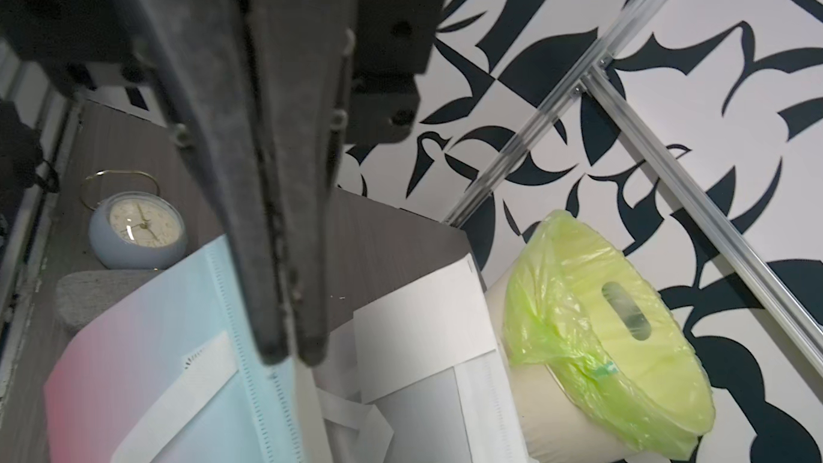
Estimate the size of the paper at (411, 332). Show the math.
Actual size ≈ 12.5 cm
Endpoints: (358, 356), (484, 301)
Apparent size = √((484 - 358)² + (356 - 301)²) = 137 px
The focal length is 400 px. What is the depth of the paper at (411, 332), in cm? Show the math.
Depth = focal length · actual size / apparent size = 400 · 12.5 / 137 = 36.5 cm
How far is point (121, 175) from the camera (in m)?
0.499
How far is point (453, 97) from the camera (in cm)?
76.4
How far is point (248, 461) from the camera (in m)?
0.214
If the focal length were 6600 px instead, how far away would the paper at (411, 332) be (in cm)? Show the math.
Depth = focal length · actual size / apparent size = 6600 · 12.5 / 137 = 602.2 cm
